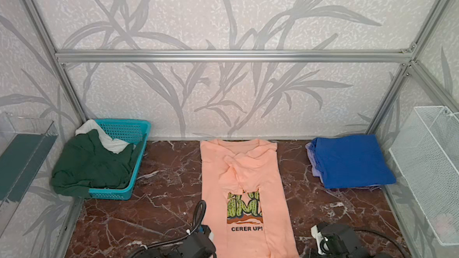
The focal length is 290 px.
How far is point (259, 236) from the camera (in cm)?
95.0
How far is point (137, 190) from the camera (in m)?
1.08
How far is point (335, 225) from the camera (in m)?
0.65
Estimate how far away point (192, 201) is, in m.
1.04
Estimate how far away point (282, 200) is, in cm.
104.3
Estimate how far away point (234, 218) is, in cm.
99.7
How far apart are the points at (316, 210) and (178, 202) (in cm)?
49.7
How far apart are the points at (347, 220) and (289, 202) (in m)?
0.20
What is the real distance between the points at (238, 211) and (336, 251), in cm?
42.8
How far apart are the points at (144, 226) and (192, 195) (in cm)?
20.3
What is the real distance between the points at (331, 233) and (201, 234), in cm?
28.3
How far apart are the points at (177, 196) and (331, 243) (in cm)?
58.7
